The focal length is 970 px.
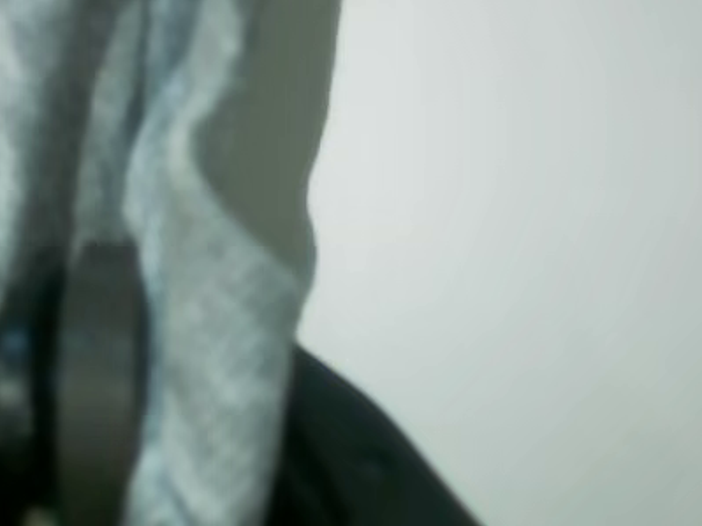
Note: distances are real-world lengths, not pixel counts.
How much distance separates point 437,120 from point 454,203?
0.010 meters

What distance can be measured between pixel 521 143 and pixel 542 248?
0.51 inches

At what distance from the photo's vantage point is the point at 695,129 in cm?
12.1

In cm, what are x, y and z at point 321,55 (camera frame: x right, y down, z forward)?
(-0.4, -2.5, 12.4)

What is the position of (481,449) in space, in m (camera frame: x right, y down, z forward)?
(0.016, 0.024, 0.122)

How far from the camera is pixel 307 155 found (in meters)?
0.124

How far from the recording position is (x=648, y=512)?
0.395 ft

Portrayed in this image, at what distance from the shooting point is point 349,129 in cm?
12.4

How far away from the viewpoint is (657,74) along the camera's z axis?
121 millimetres

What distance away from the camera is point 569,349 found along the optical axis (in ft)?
0.397

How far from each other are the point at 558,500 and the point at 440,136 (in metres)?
0.047

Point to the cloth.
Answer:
[173,444]

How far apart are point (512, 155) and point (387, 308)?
23 mm

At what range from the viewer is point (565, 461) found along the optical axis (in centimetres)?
12.1

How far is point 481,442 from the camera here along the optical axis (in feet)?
0.400
